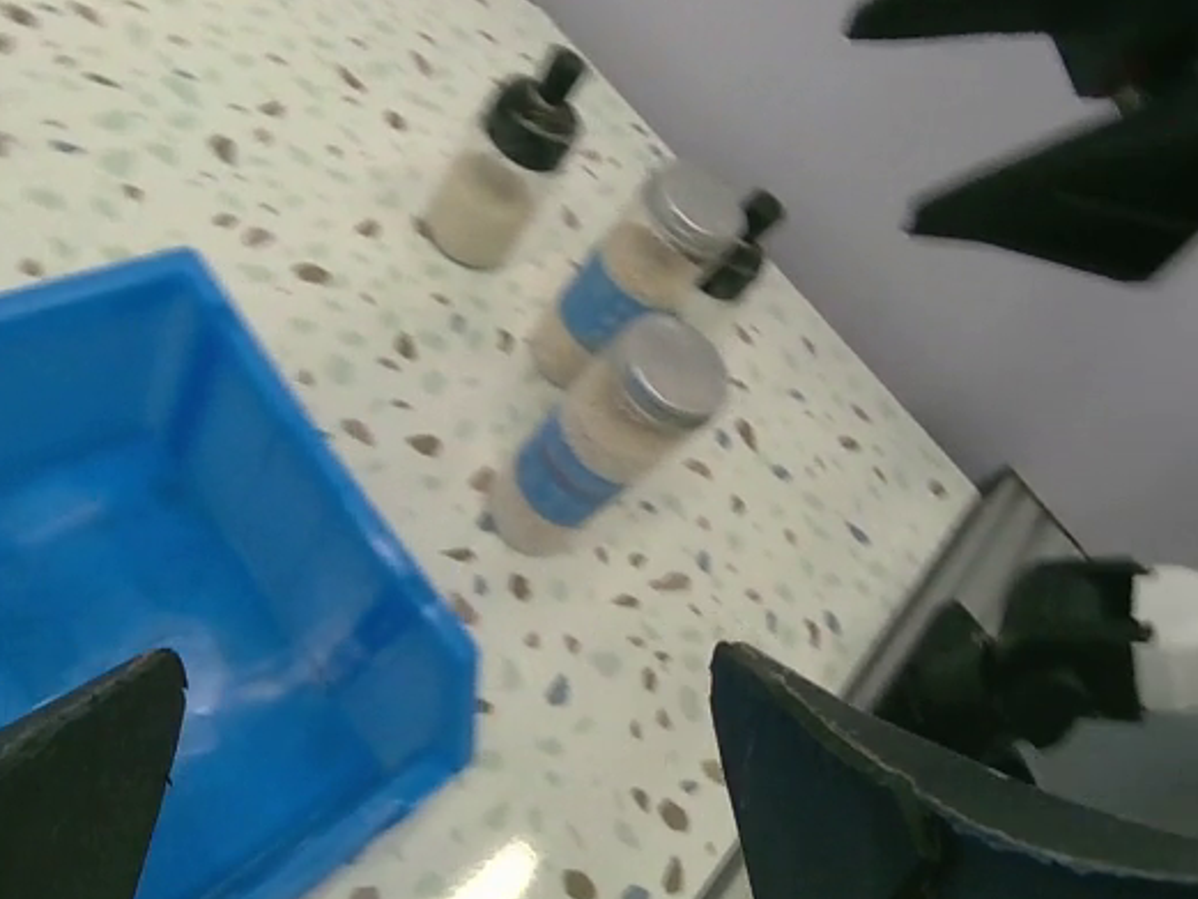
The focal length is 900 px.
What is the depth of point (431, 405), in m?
0.530
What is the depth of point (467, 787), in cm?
42.9
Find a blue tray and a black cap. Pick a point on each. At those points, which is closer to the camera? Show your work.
Blue tray: at (40, 483), depth ≈ 40.4 cm
Black cap: at (532, 120), depth ≈ 51.5 cm
Comparison: 40.4 < 51.5
Answer: blue tray
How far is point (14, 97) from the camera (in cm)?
50.2
